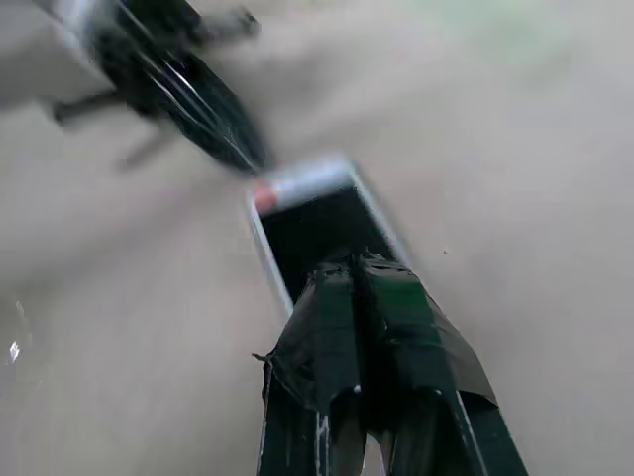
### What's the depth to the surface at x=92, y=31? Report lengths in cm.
approximately 17.6 cm

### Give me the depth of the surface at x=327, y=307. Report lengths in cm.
approximately 6.7 cm

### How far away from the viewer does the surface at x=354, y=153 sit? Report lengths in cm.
approximately 20.7 cm

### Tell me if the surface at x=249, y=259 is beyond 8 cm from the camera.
yep

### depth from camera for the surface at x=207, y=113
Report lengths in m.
approximately 0.189 m

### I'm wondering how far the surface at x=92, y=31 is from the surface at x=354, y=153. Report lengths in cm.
approximately 13.5 cm

